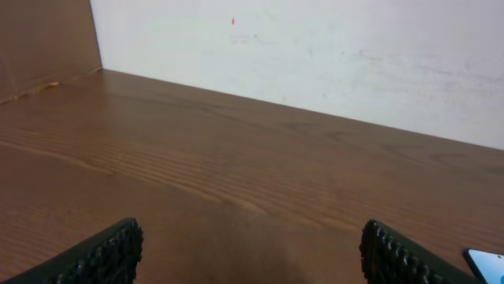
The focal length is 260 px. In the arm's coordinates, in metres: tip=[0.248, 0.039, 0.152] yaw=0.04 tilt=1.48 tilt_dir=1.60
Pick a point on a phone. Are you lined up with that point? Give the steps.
Phone: pixel (485, 261)
Where the gripper would land if lowered vertically: below the image
Offset right in the image ≈ 0.288 m
Offset up in the image ≈ 0.115 m
Image right, in the arm's axes = (cos(yaw), sin(yaw)) = (cos(0.04), sin(0.04)) = (0.999, 0.040)
Image up, in the arm's axes = (-sin(yaw), cos(yaw)) = (-0.040, 0.999)
Move = offset right × image right + offset up × image up = 0.288 × (0.999, 0.040) + 0.115 × (-0.040, 0.999) = (0.283, 0.126) m
Target = tip + move = (0.248, 0.039) + (0.283, 0.126) = (0.531, 0.165) m
Distance to move = √(0.283² + 0.126²) = 0.310 m
Lined up (within 0.02 m)? 0.310 ≥ 0.02, so no
